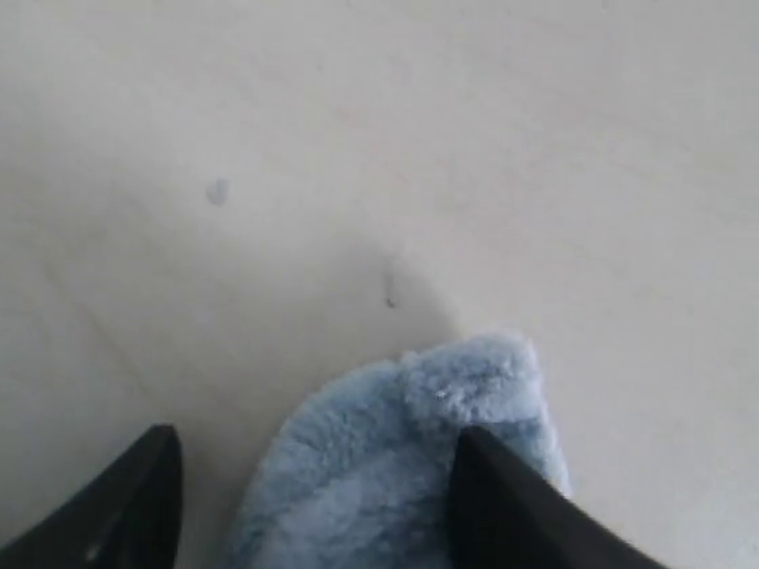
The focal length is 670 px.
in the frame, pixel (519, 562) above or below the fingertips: below
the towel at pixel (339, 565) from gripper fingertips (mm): 16
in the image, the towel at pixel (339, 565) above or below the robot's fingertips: below
